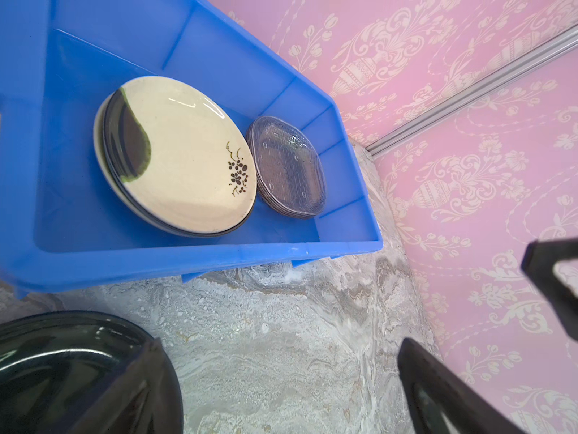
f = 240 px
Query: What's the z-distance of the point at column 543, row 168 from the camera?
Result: The point at column 543, row 168 sits about 60 cm away.
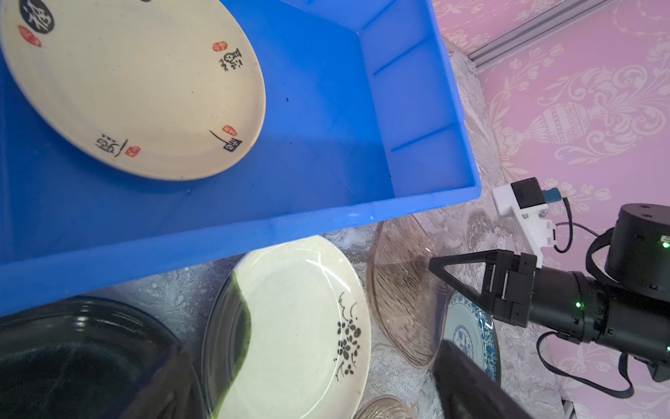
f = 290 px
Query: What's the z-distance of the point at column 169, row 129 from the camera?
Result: The point at column 169, row 129 sits about 19 cm away.
